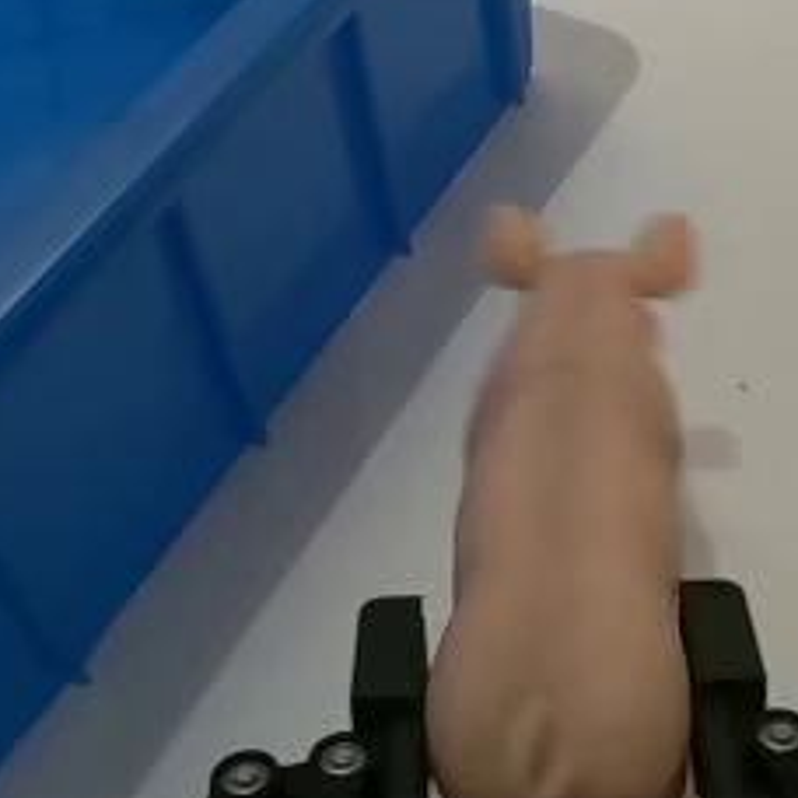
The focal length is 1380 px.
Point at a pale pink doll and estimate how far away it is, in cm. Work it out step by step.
Pixel: (575, 502)
Edges: (456, 563), (684, 563)
Size in the image = 684 - 456 = 228 px
Actual size ≈ 2.8 cm
Distance = focal length × actual size / size in the image = 1380 × 2.8 / 228 = 16.9 cm
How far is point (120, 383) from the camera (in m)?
0.19
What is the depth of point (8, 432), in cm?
16.8
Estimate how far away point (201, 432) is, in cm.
21.3
